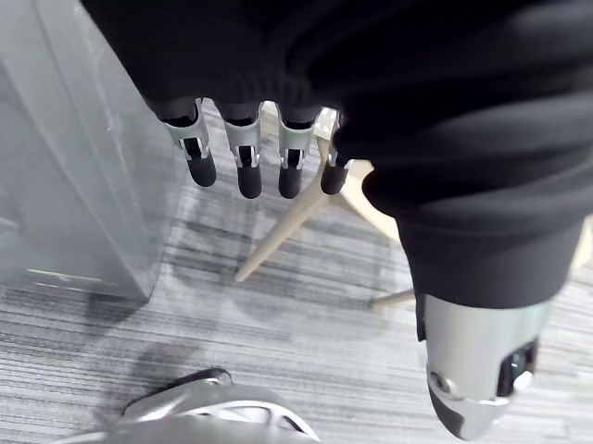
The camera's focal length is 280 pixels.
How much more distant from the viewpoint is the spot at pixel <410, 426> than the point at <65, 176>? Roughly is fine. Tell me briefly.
My estimate is 18in.

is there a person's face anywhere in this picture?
no, there isn't

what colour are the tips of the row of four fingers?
black

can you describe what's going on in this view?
a robot hand in a black covering, with silvery finger joints and dark tips, hangs over a grey streaky floor. there's a smooth grey boxy thing on the left and some pale wooden legs behind the fingers. part of a light, rounded object shows at the bottom.

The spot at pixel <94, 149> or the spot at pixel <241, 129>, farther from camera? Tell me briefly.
The spot at pixel <94, 149>.

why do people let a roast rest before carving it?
resting helps the meat hold on to its juices when it's cut.

